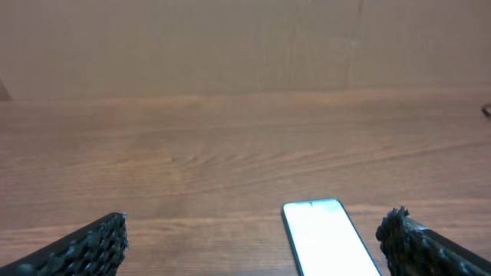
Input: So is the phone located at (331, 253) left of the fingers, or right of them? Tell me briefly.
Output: The phone located at (331, 253) is positioned to the gripper's right.
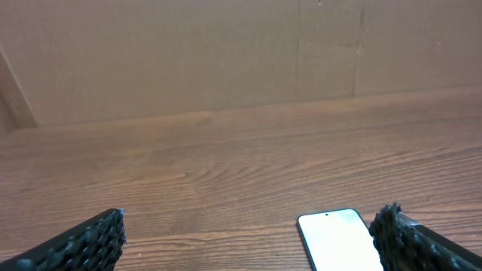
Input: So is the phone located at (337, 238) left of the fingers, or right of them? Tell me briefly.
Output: The phone located at (337, 238) is positioned to the gripper's right.
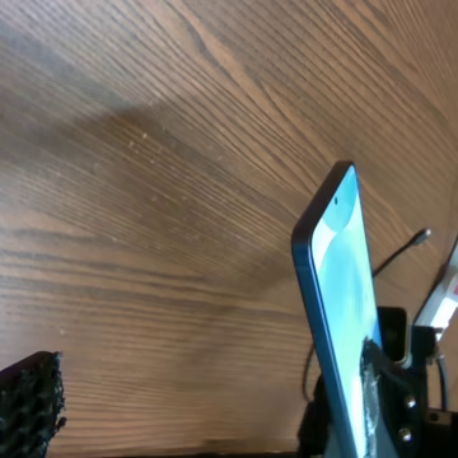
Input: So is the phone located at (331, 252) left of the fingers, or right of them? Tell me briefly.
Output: The phone located at (331, 252) is positioned to the gripper's right.
